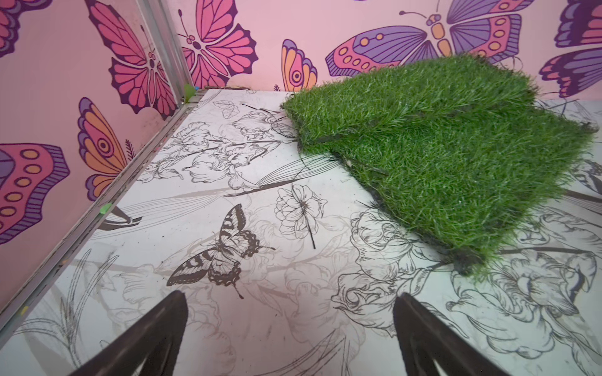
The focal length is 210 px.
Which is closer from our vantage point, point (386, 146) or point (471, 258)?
point (471, 258)

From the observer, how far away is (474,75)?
305 millimetres

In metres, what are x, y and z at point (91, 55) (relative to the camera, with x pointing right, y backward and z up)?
(-0.265, -0.278, 0.160)

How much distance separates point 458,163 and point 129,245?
0.364m

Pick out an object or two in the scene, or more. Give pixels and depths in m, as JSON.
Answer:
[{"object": "green grass mat", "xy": [456, 156], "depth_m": 0.253}]

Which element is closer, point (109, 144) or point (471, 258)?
point (471, 258)

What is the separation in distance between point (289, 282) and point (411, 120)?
23.5 cm

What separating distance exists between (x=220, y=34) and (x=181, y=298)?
43.5cm

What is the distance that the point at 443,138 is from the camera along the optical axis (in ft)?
0.907

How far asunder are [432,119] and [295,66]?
260mm

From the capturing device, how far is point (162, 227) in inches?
8.67

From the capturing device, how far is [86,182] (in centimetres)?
28.4

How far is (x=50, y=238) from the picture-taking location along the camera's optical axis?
9.76 inches

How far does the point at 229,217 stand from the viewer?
0.225 meters

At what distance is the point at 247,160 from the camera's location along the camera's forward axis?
28.4 centimetres

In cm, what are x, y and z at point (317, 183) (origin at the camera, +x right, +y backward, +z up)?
(3.1, -25.2, 0.1)

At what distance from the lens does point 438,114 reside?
270 mm

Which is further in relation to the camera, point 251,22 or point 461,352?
point 251,22
